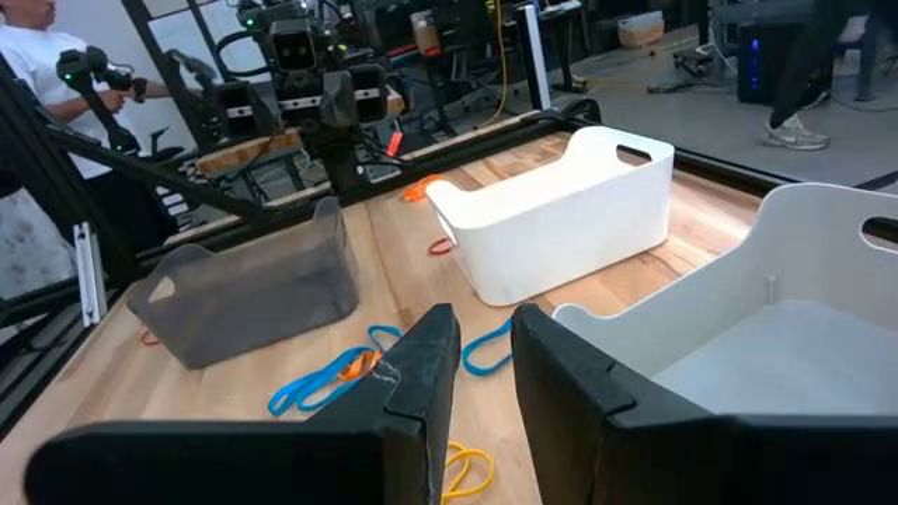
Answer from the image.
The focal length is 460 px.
<question>Taking min over x of the image's centre point and the grey basket @ (x=257, y=293), which would be picked, the centre or the object?
A) the object
B) the centre</question>
<answer>A)</answer>
<question>Which half of the picture (left or right) would you mask so that the part of the grey basket @ (x=257, y=293) disappears?
A) right
B) left</question>
<answer>B)</answer>
